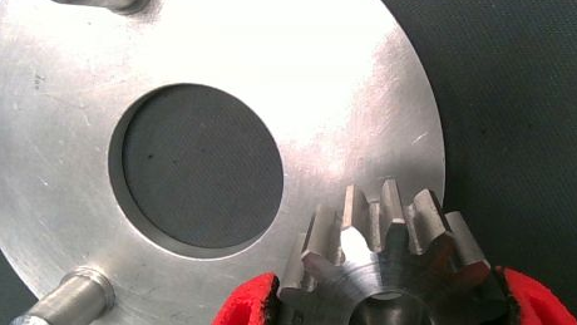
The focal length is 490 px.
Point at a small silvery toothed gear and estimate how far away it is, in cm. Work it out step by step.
Position in the image: (388, 291)
Edges: (279, 294), (505, 308)
Span in the image = sqrt((505 - 279)^2 + (308 - 294)^2) = 226 px
Real span ≈ 3.9 cm
Depth = focal length * real span / span in the image = 490 * 3.9 / 226 = 8.5 cm
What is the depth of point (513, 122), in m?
0.13
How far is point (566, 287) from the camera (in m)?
0.14
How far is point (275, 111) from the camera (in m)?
0.12
